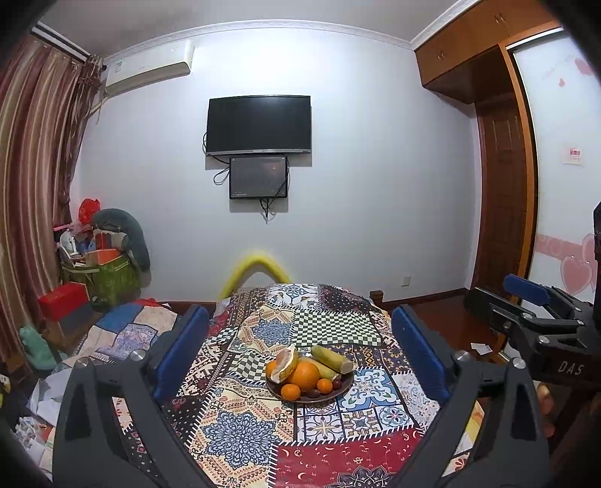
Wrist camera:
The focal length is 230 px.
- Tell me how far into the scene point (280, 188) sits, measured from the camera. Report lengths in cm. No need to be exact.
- The camera is 151 cm from point (280, 188).
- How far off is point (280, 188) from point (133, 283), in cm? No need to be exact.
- Close to 133 cm.
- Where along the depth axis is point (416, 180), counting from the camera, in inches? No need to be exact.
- Its depth is about 67 in.
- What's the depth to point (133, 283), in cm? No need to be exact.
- Somewhere near 141 cm.
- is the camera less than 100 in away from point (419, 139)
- yes
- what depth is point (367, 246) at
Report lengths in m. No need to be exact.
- 1.75 m from the camera.
